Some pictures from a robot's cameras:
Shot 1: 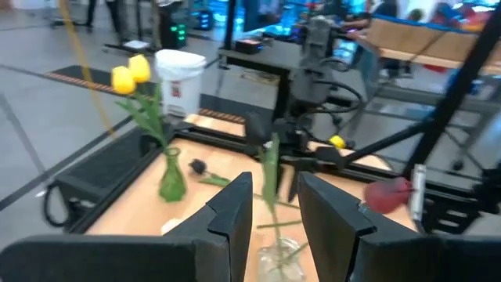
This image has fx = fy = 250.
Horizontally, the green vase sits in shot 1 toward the left.
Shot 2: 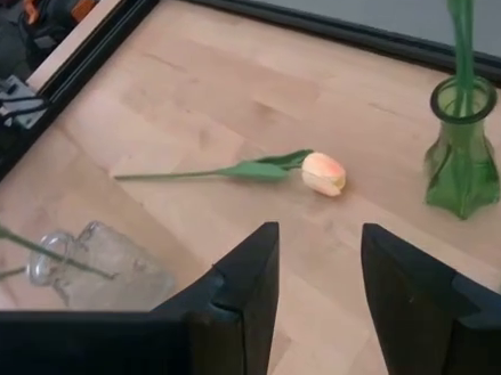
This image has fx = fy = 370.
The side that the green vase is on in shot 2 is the right.
